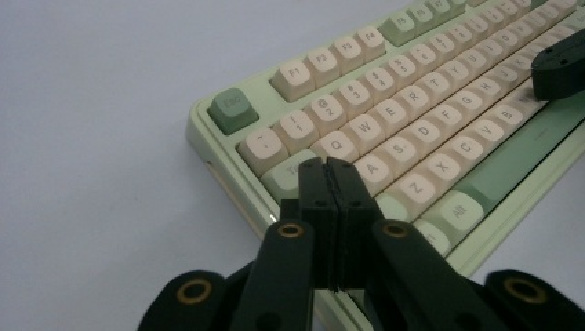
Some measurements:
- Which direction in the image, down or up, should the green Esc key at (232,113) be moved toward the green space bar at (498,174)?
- Down
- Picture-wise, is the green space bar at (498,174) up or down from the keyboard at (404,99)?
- Down
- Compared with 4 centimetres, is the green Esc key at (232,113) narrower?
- Yes
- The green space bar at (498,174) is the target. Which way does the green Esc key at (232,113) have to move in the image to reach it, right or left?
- Right
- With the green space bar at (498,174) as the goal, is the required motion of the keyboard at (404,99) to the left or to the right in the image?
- Right
